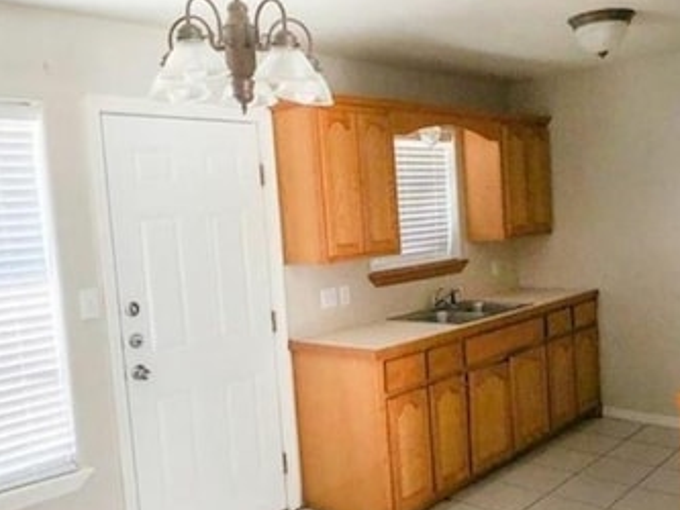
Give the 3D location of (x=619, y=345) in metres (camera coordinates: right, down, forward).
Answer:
(1.93, 0.63, 4.42)

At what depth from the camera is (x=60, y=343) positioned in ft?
9.06

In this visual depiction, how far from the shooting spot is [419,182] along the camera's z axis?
168 inches

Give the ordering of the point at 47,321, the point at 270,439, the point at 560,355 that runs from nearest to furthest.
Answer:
the point at 47,321 < the point at 270,439 < the point at 560,355

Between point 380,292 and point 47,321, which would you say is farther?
point 380,292

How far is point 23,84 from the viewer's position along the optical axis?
106 inches

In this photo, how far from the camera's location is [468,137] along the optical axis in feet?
14.5

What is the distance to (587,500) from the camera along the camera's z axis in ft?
10.7

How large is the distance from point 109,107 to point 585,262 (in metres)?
3.24

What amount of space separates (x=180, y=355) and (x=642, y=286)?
2972 millimetres

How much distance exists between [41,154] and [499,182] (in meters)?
2.70

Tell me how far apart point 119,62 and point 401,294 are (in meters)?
2.01

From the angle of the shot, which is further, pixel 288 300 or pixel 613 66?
pixel 613 66

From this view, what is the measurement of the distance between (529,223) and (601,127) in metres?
0.80

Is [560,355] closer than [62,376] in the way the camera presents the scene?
No

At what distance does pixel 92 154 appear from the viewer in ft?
9.31

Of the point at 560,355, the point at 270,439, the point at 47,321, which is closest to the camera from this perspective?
the point at 47,321

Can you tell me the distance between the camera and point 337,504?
11.0 feet

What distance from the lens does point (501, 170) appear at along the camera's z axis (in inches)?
169

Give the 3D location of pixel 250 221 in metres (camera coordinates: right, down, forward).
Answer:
(-0.43, -0.17, 3.35)

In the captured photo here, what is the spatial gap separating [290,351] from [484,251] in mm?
1788

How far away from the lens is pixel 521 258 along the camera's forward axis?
16.0 ft

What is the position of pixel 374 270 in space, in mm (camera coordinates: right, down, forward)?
(212, 90, 3896)
